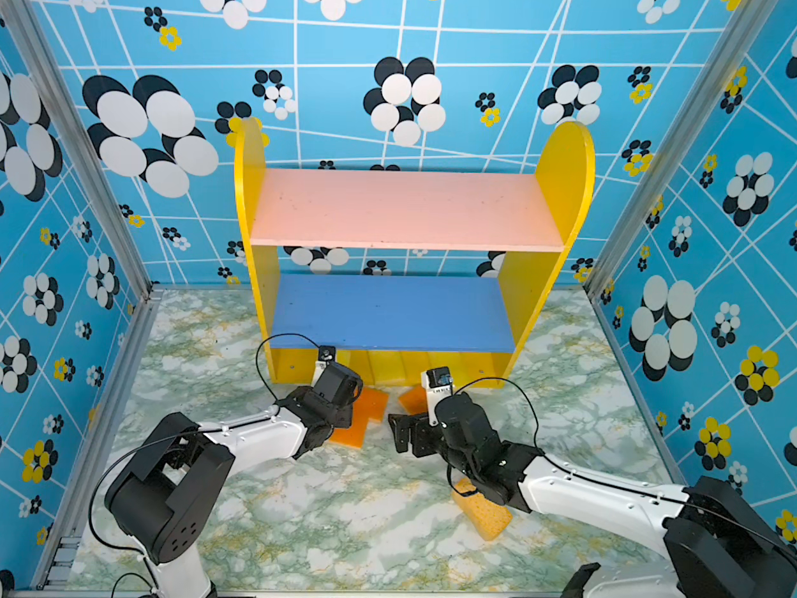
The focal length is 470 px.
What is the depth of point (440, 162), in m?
0.998
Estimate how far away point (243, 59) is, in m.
0.840
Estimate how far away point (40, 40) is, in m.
0.802
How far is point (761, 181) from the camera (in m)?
0.776
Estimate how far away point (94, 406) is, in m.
1.052
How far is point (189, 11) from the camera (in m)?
0.798
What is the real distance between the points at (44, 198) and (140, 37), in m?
0.336
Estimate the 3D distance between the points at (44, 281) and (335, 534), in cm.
71.0
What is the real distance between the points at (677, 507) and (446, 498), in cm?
46.0
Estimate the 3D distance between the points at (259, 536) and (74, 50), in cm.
92.4
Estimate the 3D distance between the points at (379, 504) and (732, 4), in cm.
103.8
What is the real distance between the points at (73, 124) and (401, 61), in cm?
63.3
